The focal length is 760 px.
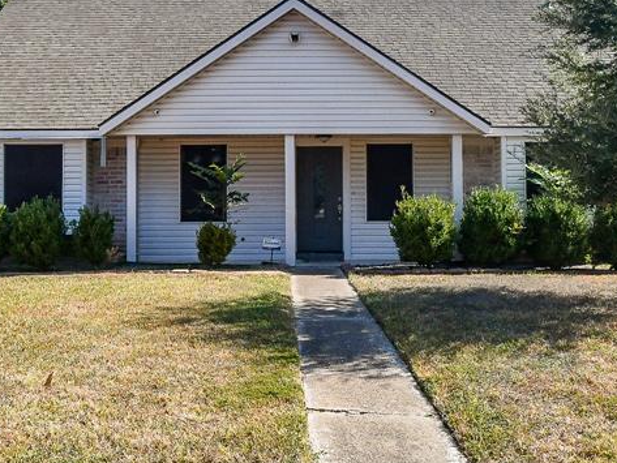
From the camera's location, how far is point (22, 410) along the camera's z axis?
5298mm

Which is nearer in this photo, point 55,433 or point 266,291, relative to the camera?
point 55,433

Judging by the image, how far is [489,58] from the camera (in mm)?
17529

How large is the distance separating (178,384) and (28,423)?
1.22 metres

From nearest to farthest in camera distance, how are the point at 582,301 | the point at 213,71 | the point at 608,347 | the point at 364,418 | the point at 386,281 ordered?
the point at 364,418
the point at 608,347
the point at 582,301
the point at 386,281
the point at 213,71

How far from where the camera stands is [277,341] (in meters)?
7.62

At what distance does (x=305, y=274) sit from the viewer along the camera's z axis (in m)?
13.5

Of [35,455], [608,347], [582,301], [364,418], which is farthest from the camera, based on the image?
[582,301]

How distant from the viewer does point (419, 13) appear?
63.7 ft

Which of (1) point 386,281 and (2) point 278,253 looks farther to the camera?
(2) point 278,253

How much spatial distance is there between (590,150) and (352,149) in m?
7.09

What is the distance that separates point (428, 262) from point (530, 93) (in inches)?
188

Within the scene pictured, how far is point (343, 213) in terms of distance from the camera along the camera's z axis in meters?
15.8

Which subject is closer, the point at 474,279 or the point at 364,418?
the point at 364,418

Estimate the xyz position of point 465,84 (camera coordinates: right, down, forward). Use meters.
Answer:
(3.41, -3.22, 16.46)

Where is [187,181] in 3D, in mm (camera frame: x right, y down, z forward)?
(-2545, -1052, 15929)

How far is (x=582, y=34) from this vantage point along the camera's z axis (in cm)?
970

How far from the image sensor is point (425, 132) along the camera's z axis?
1464cm

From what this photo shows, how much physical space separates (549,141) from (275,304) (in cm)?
411

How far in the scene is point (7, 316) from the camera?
887 centimetres

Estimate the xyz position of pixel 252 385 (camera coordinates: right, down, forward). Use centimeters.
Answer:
(-43, 117, 595)

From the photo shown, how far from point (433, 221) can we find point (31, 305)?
698cm

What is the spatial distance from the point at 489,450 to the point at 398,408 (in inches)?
41.4
